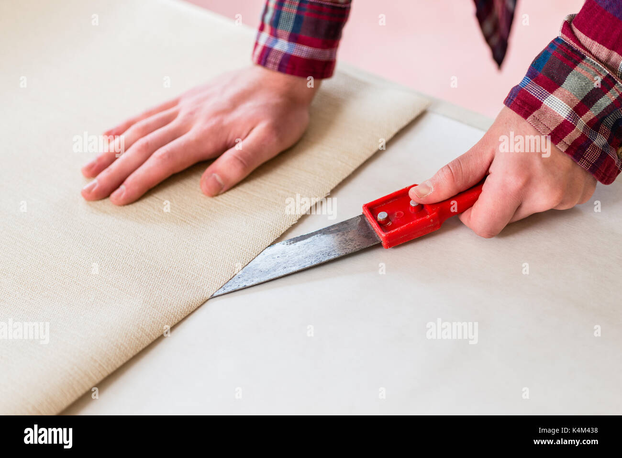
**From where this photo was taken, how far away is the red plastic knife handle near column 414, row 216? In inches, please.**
The depth is 19.6 inches.

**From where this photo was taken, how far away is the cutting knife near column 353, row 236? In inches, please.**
The depth is 19.5 inches.

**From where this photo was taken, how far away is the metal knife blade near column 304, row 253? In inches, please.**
The depth is 19.3 inches.

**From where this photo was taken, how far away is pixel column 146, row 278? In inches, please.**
The depth is 18.8 inches.

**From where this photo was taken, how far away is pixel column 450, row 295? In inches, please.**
The depth is 18.5 inches.

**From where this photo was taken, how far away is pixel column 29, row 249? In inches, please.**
The depth is 19.5 inches.

